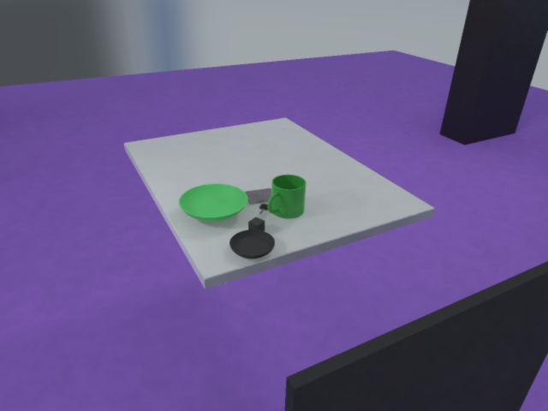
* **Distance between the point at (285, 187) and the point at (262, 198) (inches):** 2.7
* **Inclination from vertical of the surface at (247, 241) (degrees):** 88
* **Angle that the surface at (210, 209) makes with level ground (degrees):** 0
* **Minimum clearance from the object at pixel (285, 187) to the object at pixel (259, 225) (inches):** 1.4
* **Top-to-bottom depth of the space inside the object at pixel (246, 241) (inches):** 0.5
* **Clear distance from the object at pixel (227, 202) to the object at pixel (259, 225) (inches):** 1.6
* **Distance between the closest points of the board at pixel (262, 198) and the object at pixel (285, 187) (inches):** 0.4
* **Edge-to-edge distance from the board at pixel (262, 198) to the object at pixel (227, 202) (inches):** 1.0
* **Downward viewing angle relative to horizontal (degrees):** 30
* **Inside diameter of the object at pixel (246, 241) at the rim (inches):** 3.9
